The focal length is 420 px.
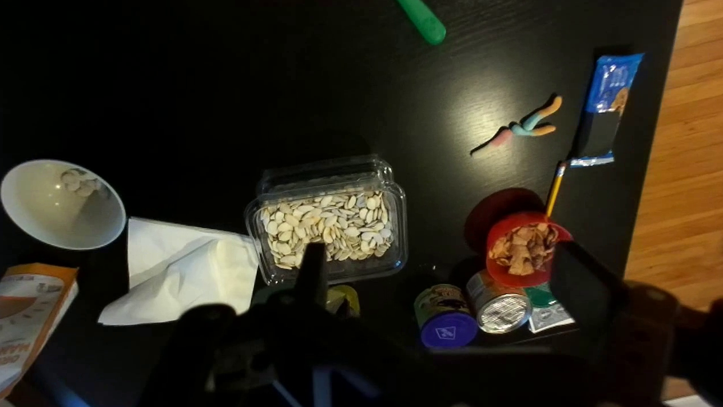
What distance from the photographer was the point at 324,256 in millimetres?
148

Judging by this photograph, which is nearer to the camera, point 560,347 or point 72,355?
point 72,355

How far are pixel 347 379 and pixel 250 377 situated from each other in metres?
0.04

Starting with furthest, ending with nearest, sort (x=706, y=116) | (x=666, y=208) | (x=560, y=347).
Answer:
(x=666, y=208) → (x=706, y=116) → (x=560, y=347)

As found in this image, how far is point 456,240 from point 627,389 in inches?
21.46

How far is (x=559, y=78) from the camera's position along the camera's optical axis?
487 mm

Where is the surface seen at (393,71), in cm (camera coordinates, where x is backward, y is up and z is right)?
(-46.1, 14.5, 3.5)

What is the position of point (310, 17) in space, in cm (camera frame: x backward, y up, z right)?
(-42.2, 18.7, -5.1)

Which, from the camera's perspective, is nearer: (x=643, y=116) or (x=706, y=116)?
(x=643, y=116)

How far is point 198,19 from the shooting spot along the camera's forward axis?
414 mm

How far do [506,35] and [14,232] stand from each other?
24.97 inches

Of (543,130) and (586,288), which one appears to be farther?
(543,130)

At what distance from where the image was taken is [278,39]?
0.43 meters

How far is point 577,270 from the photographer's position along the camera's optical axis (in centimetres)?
14.2

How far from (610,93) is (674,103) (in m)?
1.19

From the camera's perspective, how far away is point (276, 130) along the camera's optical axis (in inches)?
19.13

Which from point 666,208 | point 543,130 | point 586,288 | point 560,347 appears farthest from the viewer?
point 666,208

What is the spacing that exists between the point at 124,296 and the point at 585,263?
2.000 feet

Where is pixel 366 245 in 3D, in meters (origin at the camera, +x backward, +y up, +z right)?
(-0.536, -0.053, 0.007)

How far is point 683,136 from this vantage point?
1.47 meters

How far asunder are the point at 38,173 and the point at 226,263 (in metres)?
0.23

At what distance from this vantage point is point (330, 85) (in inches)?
18.24

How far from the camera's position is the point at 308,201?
0.49m
